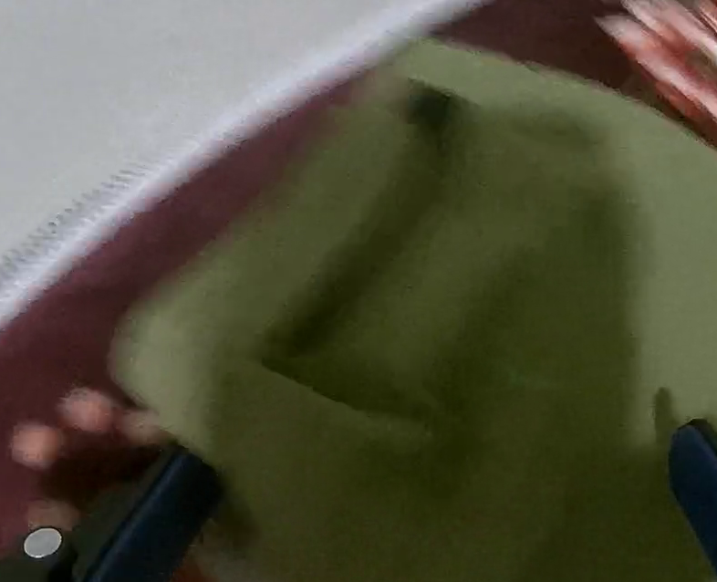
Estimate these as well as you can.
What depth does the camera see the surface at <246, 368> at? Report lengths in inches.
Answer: About 4.6 inches.
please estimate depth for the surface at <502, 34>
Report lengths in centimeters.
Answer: About 22.6 centimeters.
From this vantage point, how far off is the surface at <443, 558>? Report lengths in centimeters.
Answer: About 9.8 centimeters.
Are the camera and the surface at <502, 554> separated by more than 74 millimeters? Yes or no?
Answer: Yes.
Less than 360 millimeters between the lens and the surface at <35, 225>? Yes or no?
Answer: Yes.
